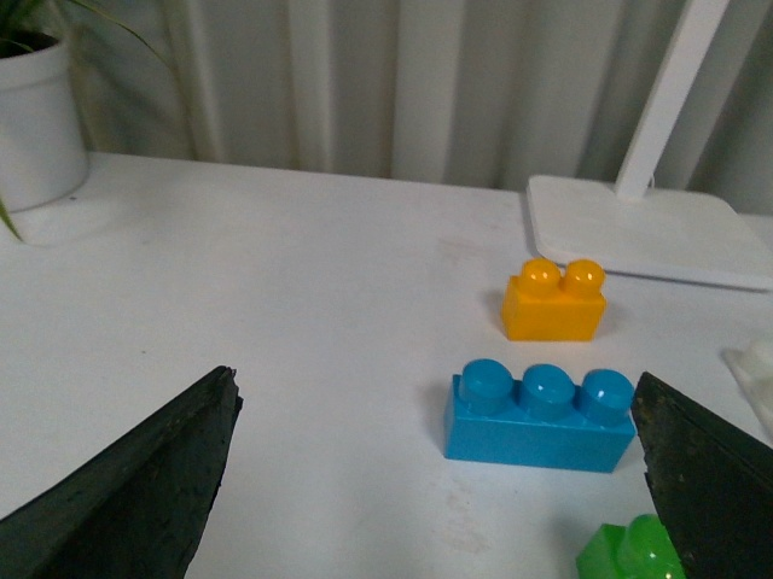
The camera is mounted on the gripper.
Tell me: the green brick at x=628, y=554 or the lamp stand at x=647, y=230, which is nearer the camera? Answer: That would be the green brick.
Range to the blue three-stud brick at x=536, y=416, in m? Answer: 0.251 meters from the camera.
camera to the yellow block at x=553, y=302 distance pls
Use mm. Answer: Approximately 338 millimeters.
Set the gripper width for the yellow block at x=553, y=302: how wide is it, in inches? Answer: Probably around 2.8 inches.
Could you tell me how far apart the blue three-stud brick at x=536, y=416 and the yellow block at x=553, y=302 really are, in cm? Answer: They're about 11.2 centimeters apart.
